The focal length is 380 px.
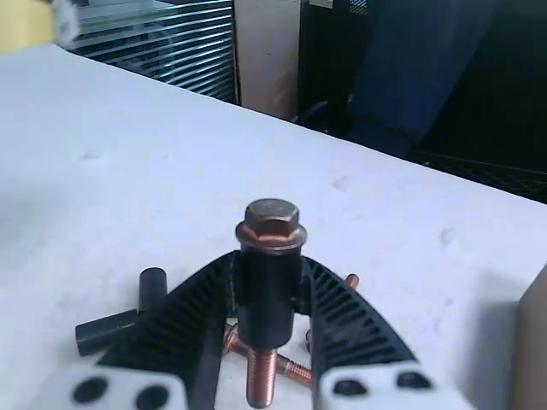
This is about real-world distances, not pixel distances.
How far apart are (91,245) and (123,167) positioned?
11.1 cm

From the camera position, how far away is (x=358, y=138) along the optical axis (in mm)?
489

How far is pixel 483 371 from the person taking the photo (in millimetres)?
229

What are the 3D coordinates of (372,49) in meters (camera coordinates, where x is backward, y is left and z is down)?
(-0.449, -0.105, -0.181)

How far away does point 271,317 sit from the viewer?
12.2 cm

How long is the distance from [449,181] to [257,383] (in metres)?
0.34

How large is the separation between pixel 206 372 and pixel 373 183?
0.33 meters

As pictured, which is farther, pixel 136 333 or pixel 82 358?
pixel 82 358

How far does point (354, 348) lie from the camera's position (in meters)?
0.09

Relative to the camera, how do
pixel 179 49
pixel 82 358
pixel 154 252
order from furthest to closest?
pixel 179 49, pixel 154 252, pixel 82 358

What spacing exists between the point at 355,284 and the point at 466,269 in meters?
0.10

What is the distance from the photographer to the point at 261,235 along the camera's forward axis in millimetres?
115

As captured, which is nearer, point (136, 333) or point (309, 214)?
point (136, 333)

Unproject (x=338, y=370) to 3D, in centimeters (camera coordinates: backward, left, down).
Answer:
(-8.0, -1.2, 3.4)

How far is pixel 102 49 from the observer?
0.88 m

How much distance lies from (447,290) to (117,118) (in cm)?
39.5

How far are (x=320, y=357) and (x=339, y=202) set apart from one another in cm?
28.1

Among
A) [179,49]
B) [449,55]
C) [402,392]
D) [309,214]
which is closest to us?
[402,392]

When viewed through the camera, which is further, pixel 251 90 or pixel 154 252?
pixel 251 90

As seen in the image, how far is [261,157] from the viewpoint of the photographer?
41.4 cm

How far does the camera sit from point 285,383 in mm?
210

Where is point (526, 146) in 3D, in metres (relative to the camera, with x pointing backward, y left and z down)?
(-0.541, -0.342, -0.082)

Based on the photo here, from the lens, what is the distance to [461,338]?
24.7 centimetres
